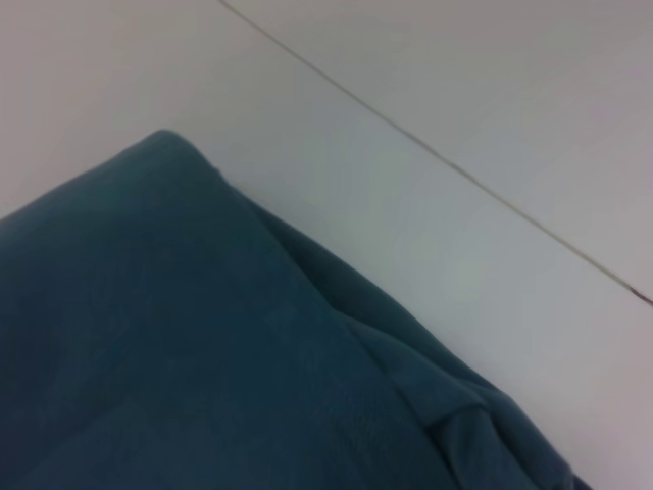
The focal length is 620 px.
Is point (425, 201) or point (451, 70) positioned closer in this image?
point (425, 201)

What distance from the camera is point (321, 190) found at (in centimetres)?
30.6

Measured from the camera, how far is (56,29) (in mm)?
345

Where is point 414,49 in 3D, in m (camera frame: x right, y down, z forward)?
(0.051, -0.122, 0.383)

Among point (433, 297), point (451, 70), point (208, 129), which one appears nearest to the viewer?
point (433, 297)

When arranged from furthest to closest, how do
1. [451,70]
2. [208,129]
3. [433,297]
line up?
[451,70] > [208,129] > [433,297]

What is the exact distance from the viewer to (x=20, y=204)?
10.88 inches

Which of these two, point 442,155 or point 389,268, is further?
point 442,155

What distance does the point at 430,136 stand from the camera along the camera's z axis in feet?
1.119

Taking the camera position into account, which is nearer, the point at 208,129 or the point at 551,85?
the point at 208,129

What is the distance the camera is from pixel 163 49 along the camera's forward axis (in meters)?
0.348

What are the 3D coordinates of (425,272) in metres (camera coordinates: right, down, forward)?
(0.043, 0.011, 0.288)

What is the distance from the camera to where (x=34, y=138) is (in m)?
0.298

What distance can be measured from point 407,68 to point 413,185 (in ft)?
0.302

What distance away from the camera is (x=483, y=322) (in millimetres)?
276

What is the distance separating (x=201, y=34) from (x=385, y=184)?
0.145 meters

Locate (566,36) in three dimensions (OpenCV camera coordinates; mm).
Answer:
(156, -141, 415)

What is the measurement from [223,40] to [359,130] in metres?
0.099

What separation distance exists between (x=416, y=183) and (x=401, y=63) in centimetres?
9.4

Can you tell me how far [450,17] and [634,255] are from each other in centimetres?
19.5

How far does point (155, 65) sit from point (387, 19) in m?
0.150

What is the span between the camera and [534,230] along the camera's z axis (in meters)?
0.311

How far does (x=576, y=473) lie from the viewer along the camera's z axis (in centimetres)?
24.5
